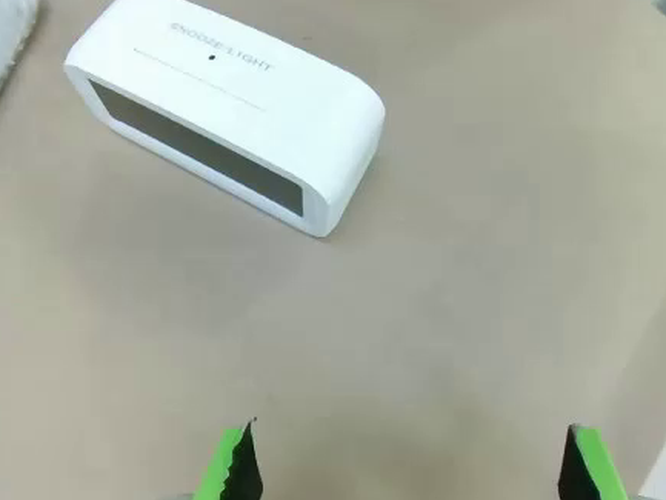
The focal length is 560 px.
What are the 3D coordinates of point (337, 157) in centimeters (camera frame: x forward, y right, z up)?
(20.1, 0.1, 3.4)

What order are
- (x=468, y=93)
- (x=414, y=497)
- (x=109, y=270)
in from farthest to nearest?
1. (x=468, y=93)
2. (x=109, y=270)
3. (x=414, y=497)

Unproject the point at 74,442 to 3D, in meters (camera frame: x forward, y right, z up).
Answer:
(0.238, -0.126, -0.090)

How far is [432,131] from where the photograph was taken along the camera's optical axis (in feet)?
0.898

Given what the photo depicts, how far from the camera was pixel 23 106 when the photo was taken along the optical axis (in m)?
0.275

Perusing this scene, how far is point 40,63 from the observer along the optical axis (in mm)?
281

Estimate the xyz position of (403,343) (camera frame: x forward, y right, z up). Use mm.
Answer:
(250, 32, -43)

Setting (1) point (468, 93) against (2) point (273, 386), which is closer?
(2) point (273, 386)

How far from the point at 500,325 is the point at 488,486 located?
77 millimetres

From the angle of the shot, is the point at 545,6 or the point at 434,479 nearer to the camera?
the point at 434,479

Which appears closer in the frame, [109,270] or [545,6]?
[109,270]

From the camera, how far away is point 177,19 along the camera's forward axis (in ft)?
0.679

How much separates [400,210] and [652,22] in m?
0.216

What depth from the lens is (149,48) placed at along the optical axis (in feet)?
0.668

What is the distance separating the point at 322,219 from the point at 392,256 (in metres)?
0.047

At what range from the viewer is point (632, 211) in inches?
10.52

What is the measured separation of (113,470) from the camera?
23.5 centimetres

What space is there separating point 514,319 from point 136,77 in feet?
0.649

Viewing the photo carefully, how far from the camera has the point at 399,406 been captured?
244 millimetres

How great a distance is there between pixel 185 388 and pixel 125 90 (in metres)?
0.132

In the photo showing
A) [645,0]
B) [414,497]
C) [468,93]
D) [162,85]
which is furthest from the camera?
[645,0]

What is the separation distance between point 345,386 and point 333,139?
0.112m

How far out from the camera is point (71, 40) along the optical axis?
284mm
